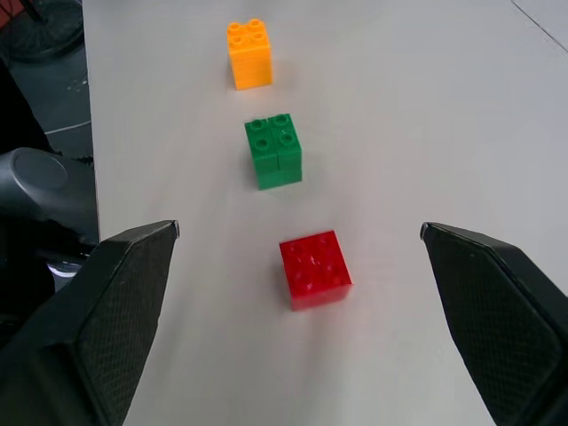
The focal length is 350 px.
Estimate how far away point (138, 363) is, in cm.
7.3
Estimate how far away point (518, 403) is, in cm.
6.3
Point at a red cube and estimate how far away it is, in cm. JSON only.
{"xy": [314, 264], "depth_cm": 17.8}
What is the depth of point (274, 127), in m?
0.213
